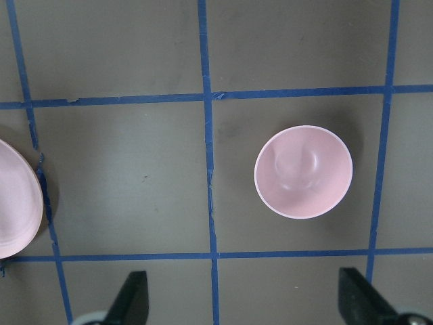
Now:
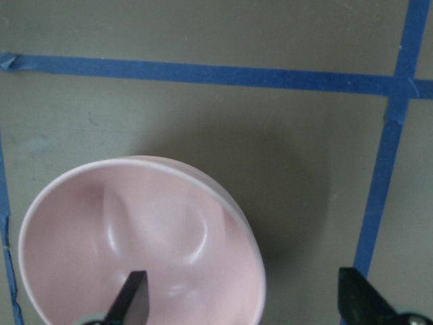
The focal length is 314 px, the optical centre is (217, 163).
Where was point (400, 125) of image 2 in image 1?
[389, 104]
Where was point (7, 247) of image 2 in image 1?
[210, 186]
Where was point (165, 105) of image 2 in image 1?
[291, 107]
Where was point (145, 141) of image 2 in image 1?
[282, 124]
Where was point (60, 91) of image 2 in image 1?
[244, 106]
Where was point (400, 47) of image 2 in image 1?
[386, 74]
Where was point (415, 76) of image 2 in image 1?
[393, 85]
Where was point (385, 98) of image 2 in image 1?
[382, 94]
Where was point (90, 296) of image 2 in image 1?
[269, 193]
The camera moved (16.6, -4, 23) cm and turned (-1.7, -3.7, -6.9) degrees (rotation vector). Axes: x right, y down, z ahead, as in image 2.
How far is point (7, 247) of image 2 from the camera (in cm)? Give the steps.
Same point in image 1: (210, 186)
Lens distortion: small
With the camera's turn undone = (210, 186) rotated by (1.7, 3.7, 6.9) degrees = (228, 177)
Shift in x = 228 - 7 = 221 px
Pixels from centre = 228 - 217 = 11 px
Depth = (focal length · move right - pixels from centre · move ahead) / shift = (314 · 16.6 - 11 · 23) / 221 = (5212.4 - 253) / 221 = 4959.4 / 221 = 22.4 cm
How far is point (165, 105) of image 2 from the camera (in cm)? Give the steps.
Same point in image 1: (291, 107)
Lens distortion: small
With the camera's turn undone = (291, 107) rotated by (1.7, 3.7, 6.9) degrees = (320, 107)
Shift in x = 320 - 165 = 155 px
Pixels from centre = 320 - 217 = 103 px
Depth = (focal length · move right - pixels from centre · move ahead) / shift = (314 · 16.6 - 103 · 23) / 155 = (5212.4 - 2369) / 155 = 2843.4 / 155 = 18.3 cm
